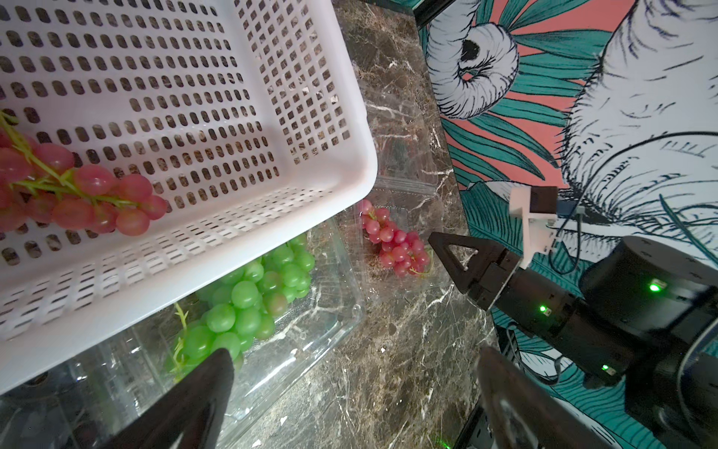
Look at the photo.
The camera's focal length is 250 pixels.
### how far is the hand from the white basket at pixel 350,128 at the finger tips
a: 36.9 centimeters
b: 18.5 centimeters
b

